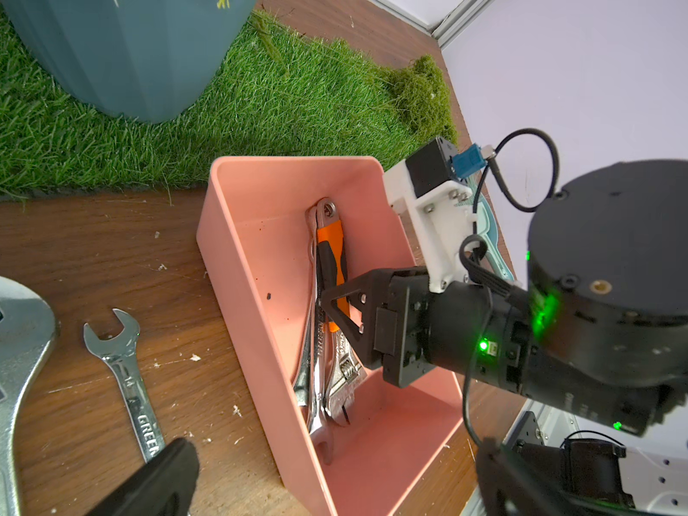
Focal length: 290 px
How far is the spot at pixel 180,413 located from the spot at pixel 87,141 in inches? No need to be exact.
=> 7 in.
How far are the spot at pixel 520,404 and the spot at pixel 210,276 from each other in inches? No need to be exact.
=> 22 in.
How far is the spot at pixel 541,92 from me, looking through this camera in inches? No need to be exact.
=> 24 in.
Determine whether the spot at pixel 290,295 or the spot at pixel 87,141 is closer to the camera.
=> The spot at pixel 87,141.
Find the distance between the spot at pixel 520,404 and the camera. Answer in inches. No need to be exact.
=> 20 in.
Camera-to-spot at pixel 180,413 range in inches? No need to be exact.
=> 8 in.
At what distance from the camera does the spot at pixel 210,276 appear in inches? No need to be exact.
=> 9 in.
Guess how far the spot at pixel 77,44 is from the lens. Answer in inches. No need to be exact.
=> 6 in.
